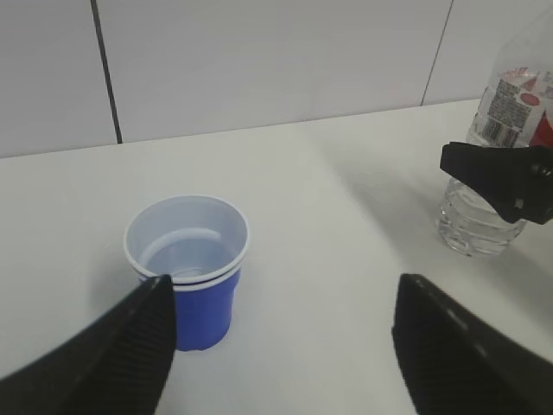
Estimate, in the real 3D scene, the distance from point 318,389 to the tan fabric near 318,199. I can't see the tan fabric here.
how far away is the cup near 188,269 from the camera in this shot Maybe 276 millimetres.
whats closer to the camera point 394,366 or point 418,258 That would be point 394,366.
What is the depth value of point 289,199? Maybe 411 millimetres.
